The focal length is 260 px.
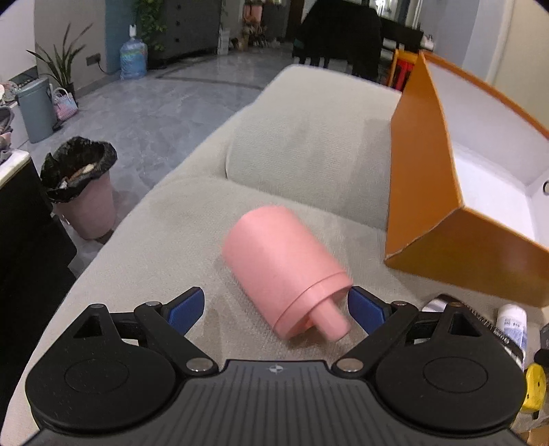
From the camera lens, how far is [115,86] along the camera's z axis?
170.7 centimetres

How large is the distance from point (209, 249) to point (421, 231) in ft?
0.576

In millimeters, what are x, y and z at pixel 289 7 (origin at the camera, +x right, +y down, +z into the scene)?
(229, -5068, 4269)

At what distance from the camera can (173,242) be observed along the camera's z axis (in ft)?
0.755

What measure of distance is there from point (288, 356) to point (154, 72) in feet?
9.127

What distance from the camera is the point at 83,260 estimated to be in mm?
582

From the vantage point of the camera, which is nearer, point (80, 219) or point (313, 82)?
point (313, 82)

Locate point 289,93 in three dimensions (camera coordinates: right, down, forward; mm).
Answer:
(15, -214, 367)

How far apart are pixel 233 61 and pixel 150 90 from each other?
1281 millimetres

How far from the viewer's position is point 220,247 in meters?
0.231

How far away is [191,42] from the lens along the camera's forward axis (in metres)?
2.267

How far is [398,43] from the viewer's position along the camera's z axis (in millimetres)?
1756

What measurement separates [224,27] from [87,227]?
12.080ft

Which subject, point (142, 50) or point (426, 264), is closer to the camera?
point (426, 264)

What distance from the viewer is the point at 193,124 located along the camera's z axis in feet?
4.055

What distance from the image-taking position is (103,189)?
1.934ft

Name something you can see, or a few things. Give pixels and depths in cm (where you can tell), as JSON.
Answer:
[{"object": "pink bin", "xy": [84, 191], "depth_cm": 52.0}, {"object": "pink bottle", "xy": [286, 269]}]

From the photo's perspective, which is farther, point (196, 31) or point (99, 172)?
point (196, 31)
